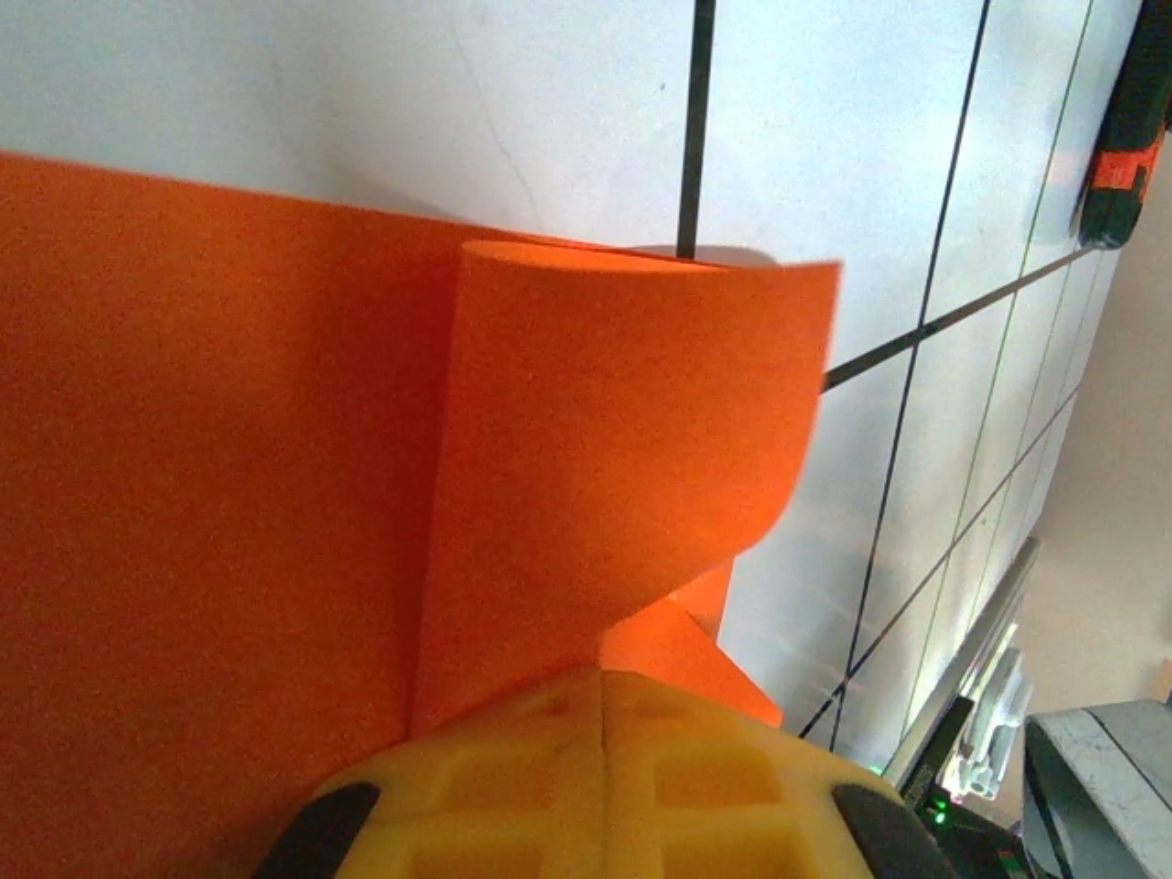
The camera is 4.9 cm above the table.
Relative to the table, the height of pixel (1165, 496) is 6.5 cm.
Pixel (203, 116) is 0.0 cm above the table.
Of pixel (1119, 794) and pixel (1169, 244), pixel (1119, 794) is higher.
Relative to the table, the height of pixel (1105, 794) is 5.8 cm.
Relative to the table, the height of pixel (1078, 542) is 2.4 cm.
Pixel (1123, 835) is 6.2 cm above the table.
